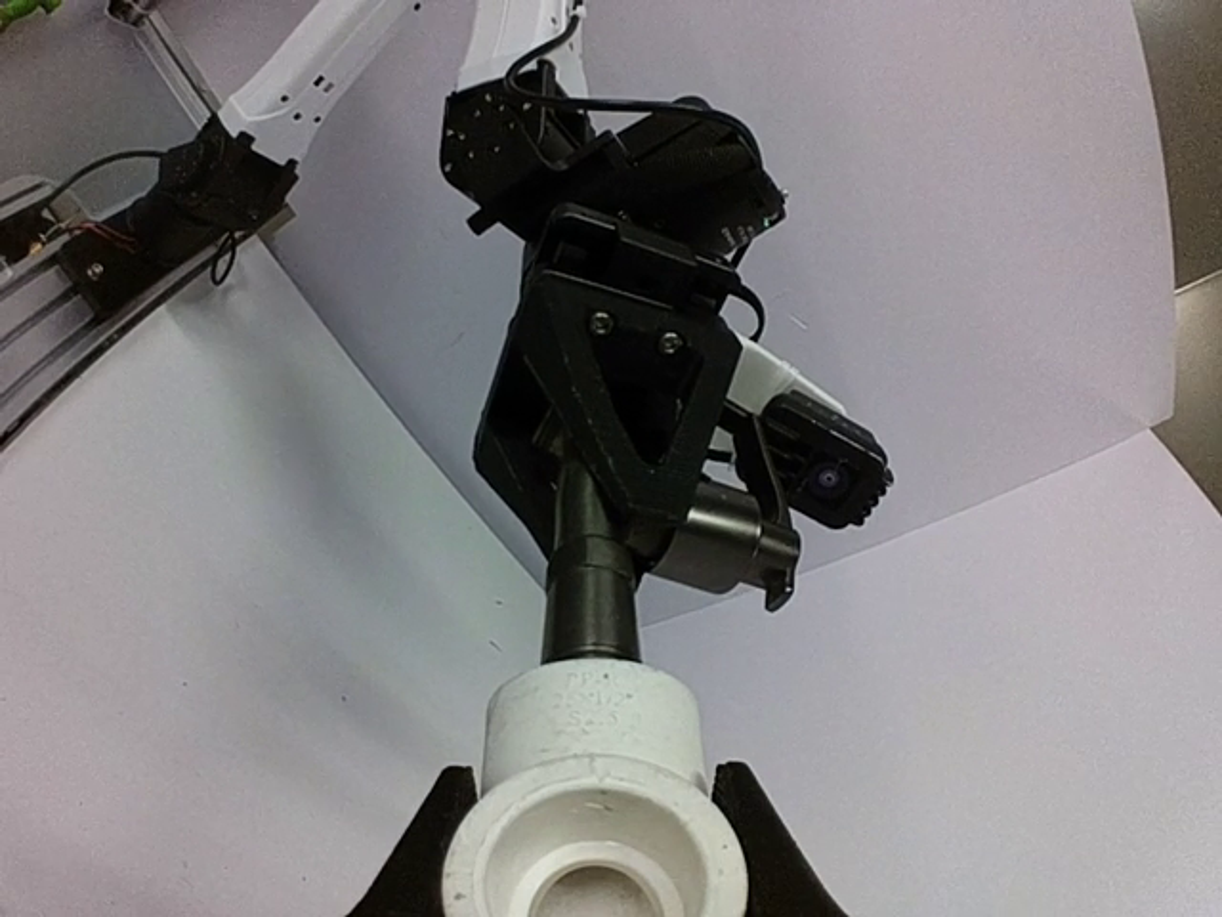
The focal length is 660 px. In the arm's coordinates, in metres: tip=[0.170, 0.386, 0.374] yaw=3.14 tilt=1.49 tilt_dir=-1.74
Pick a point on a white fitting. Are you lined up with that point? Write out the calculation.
White fitting: at (596, 820)
Where the gripper would land if lowered vertically: (611, 789)
Offset right in the picture: about -0.018 m
Offset up in the picture: about -0.013 m
Picture right, in the arm's axes = (cos(yaw), sin(yaw)) = (cos(3.14), sin(3.14)) = (-1.000, 0.002)
Picture up, in the arm's axes = (-sin(yaw), cos(yaw)) = (-0.002, -1.000)
Move = offset right * picture right + offset up * picture up = -0.018 * (-1.000, 0.002) + (-0.013) * (-0.002, -1.000) = (0.018, 0.013) m
New position = tip + move = (0.170, 0.386) + (0.018, 0.013) = (0.188, 0.399) m
Distance to move = sqrt(0.018^2 + 0.013^2) = 0.022 m
Lined up (within 0.02 m)? 0.022 >= 0.02, so no
